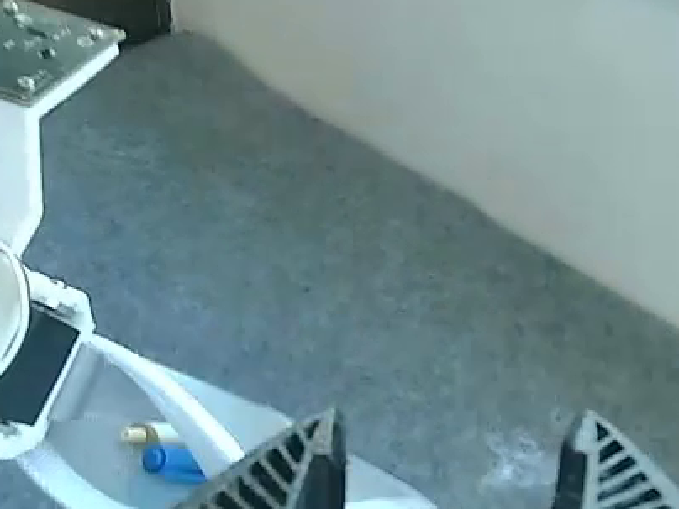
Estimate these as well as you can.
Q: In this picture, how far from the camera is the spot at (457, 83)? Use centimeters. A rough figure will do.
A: The depth is 55 cm.
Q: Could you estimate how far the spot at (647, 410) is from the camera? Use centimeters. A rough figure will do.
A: The camera is 47 cm from the spot at (647, 410).
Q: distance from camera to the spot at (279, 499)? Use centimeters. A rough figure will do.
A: It's 11 cm away.
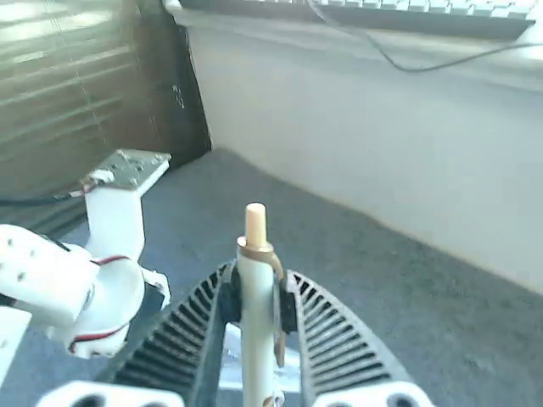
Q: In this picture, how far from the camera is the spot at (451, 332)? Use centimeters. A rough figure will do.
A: The depth is 43 cm.
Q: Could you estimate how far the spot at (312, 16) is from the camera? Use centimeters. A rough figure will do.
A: The camera is 43 cm from the spot at (312, 16).
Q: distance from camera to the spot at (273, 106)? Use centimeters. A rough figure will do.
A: It's 60 cm away.
